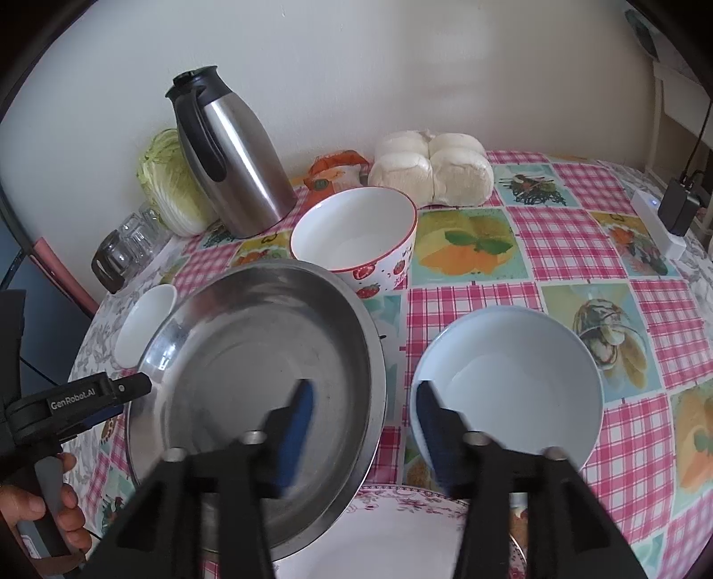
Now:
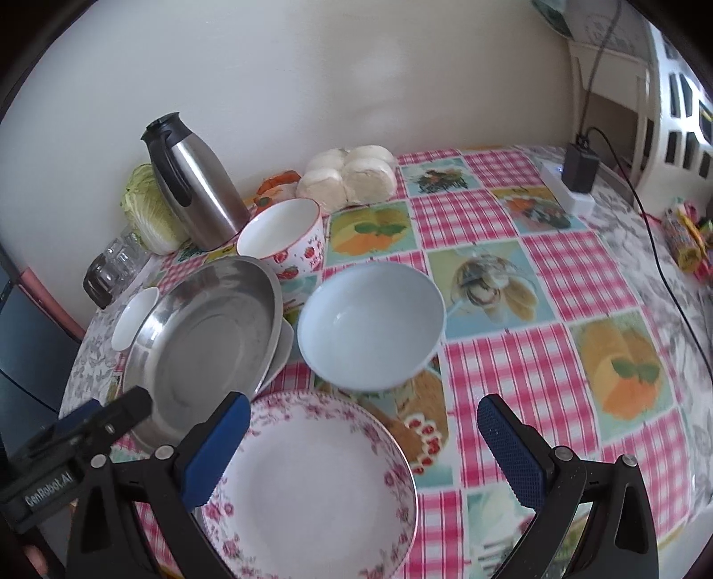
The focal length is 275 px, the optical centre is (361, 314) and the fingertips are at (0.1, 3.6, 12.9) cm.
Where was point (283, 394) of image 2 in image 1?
[372, 485]
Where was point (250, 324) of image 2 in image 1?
[312, 364]
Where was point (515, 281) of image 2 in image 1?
[630, 336]
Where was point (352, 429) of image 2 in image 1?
[460, 528]
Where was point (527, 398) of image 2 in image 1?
[631, 478]
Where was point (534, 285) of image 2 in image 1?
[645, 343]
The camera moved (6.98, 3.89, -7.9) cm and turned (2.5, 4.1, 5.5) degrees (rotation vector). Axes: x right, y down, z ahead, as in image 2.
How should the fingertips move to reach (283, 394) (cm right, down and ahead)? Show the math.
Match in image 1: (372, 485)
Lens distortion: too large to triangulate
Estimated depth ~ 20.8 cm
Right of the camera ~ -6.2 cm
Down from the camera ~ 6.5 cm
From the fingertips = (right, down, depth) - fingertips = (-6.2, 6.5, 20.8) - (0.1, 3.6, 12.9) = (-6.3, 2.9, 7.9) cm
Would closing now pinch that exact spot? no
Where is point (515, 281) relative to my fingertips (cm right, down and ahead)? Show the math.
Match in image 1: (630, 336)
Lens distortion: too large to triangulate
Estimated depth ~ 24.8 cm
Right of the camera ~ 15.8 cm
Down from the camera ~ -3.4 cm
From the fingertips = (right, down, depth) - fingertips = (15.8, -3.4, 24.8) - (0.1, 3.6, 12.9) = (15.7, -7.0, 11.9) cm
Would closing now pinch that exact spot? no
